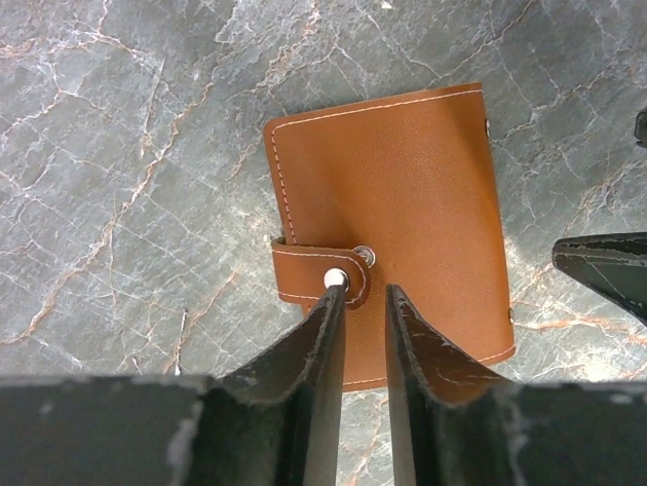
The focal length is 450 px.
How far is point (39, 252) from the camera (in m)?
0.17
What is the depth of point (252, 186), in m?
0.17
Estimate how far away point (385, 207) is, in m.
0.15
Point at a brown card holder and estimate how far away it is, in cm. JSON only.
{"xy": [382, 162], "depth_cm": 15.2}
